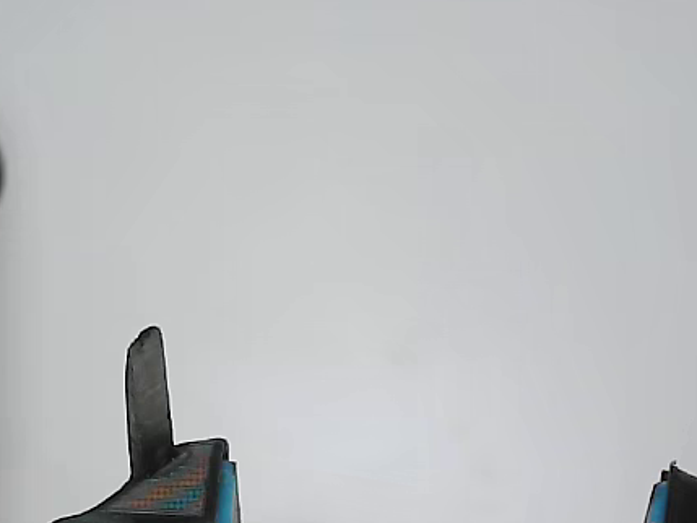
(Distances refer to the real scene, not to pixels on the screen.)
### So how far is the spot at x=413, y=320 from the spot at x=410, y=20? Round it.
I get 10 cm.

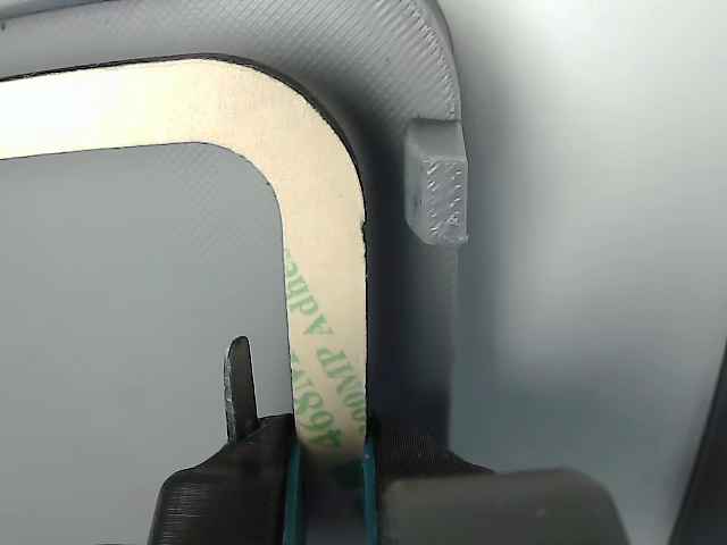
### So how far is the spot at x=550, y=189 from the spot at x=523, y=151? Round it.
I get 1 cm.

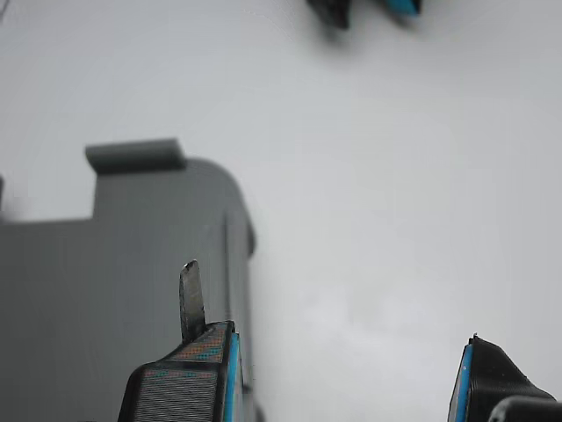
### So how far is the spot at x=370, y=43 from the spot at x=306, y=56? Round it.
I get 5 cm.

